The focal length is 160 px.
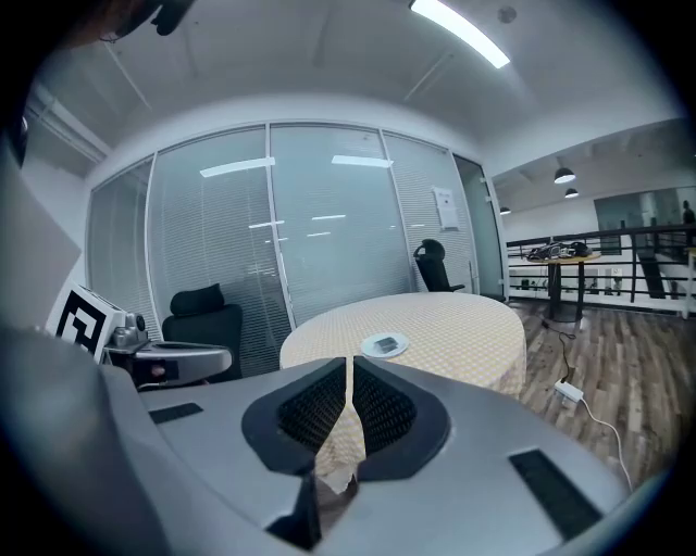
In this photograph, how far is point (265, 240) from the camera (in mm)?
1083

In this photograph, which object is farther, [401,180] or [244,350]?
[401,180]

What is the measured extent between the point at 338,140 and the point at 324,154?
228 millimetres

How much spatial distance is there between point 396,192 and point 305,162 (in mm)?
843

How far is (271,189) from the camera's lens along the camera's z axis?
42.25 inches

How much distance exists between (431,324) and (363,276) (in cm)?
78.8

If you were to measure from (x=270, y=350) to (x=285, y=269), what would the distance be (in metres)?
0.613

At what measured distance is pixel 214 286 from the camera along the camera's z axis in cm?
79.6

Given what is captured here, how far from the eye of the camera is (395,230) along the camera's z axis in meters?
1.395

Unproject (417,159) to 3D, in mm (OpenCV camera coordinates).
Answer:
(740, -1279, 1497)

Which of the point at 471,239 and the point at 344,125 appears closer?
the point at 344,125

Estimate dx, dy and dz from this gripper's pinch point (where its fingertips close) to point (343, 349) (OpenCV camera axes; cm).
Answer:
(-1.3, 19.3, 41.8)

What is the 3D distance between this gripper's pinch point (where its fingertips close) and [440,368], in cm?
34.7

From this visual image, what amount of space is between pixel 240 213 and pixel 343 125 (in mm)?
1231

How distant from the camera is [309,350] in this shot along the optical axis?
21.77 inches

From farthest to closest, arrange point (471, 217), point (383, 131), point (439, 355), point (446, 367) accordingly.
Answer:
point (471, 217) → point (383, 131) → point (439, 355) → point (446, 367)

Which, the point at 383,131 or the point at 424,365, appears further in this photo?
the point at 383,131

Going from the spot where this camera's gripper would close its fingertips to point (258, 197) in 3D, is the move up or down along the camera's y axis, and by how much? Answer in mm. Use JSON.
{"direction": "up", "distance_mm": 635}

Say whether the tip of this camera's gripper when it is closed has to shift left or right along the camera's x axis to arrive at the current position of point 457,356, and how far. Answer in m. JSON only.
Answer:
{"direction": "right", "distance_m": 0.277}

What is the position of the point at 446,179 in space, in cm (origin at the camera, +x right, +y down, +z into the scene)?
(116.1, -115.3, 163.2)

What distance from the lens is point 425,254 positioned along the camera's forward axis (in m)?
1.113

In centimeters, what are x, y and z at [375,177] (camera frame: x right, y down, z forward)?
(23.8, -88.5, 133.6)

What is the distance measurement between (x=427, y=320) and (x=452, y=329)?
125mm

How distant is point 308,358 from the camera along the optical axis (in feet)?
1.615

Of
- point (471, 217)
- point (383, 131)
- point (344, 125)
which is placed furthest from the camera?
point (471, 217)

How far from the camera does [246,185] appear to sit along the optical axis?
102.0 cm

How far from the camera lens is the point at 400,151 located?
1.431m
